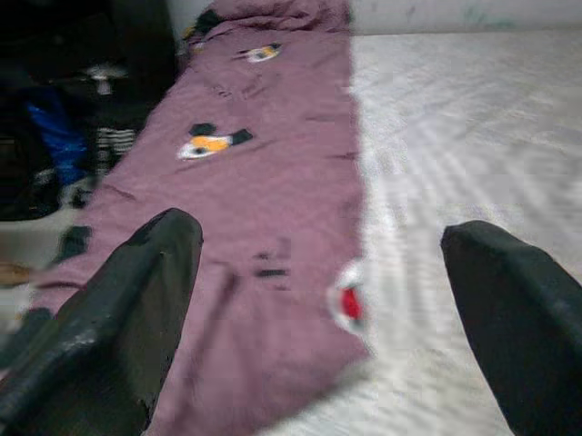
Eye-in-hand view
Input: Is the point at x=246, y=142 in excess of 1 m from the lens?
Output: No.
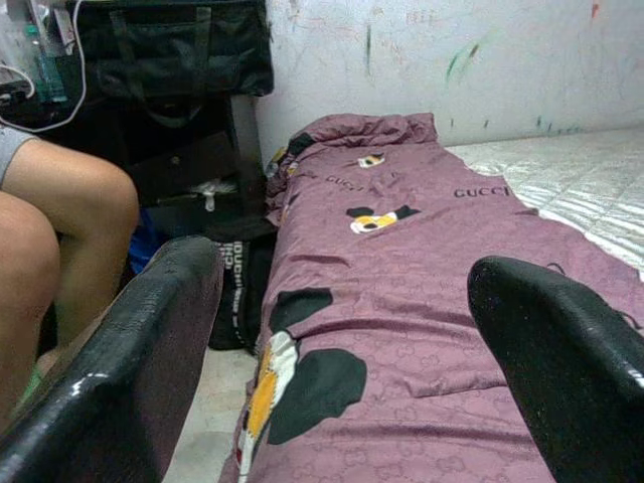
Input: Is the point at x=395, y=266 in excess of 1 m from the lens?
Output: No.
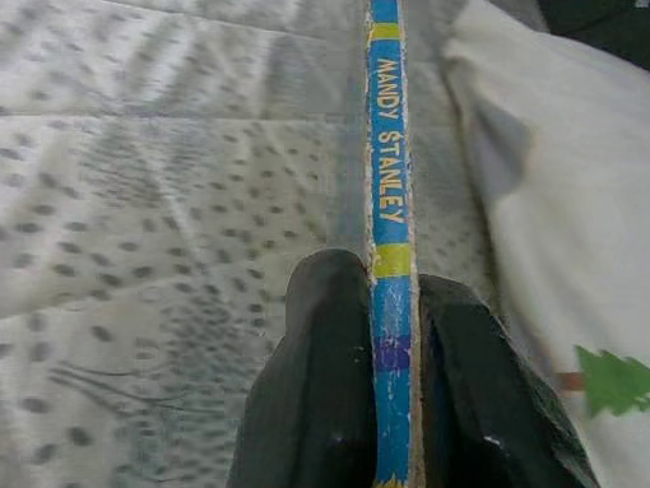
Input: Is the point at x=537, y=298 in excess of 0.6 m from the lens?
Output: No.
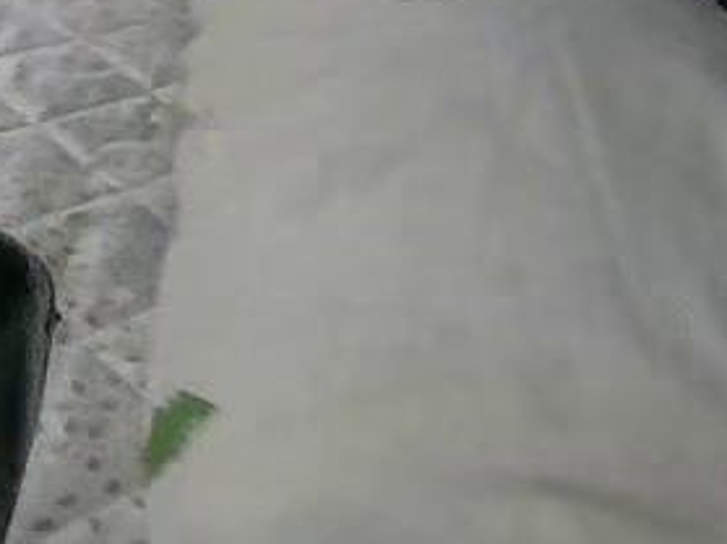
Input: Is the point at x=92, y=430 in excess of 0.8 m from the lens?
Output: No.
